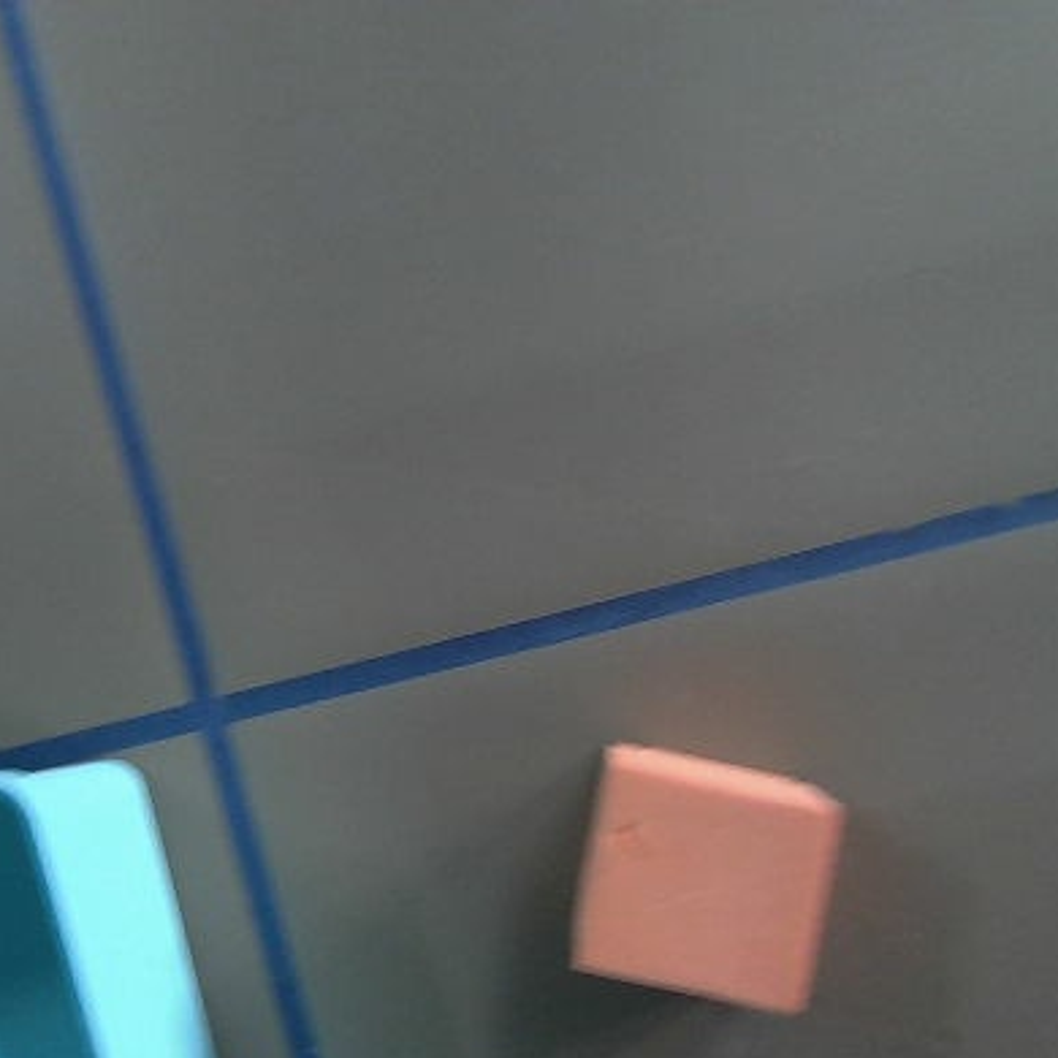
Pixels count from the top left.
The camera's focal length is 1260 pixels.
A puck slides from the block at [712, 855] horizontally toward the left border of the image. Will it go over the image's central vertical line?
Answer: yes
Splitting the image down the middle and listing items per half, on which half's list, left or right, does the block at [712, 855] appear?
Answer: right
